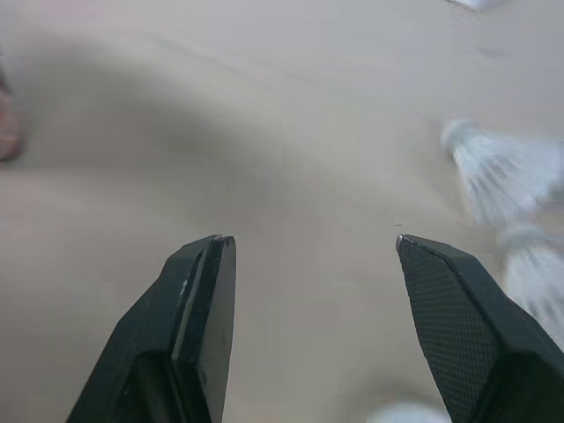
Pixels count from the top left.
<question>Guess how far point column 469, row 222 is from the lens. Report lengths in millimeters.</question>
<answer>220</answer>
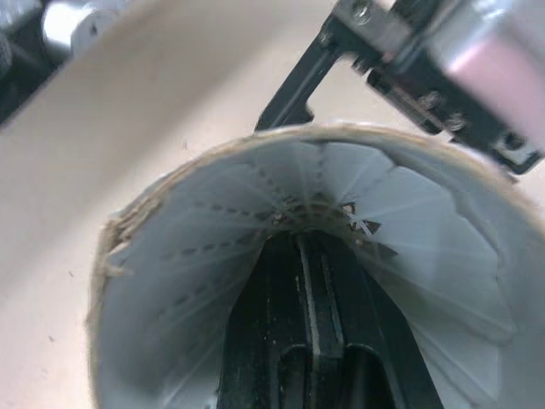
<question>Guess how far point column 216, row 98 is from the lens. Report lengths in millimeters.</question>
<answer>198</answer>
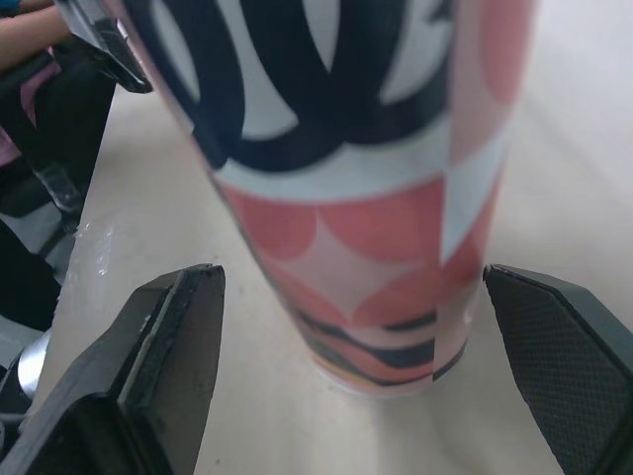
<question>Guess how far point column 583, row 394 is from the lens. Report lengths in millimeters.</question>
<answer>65</answer>
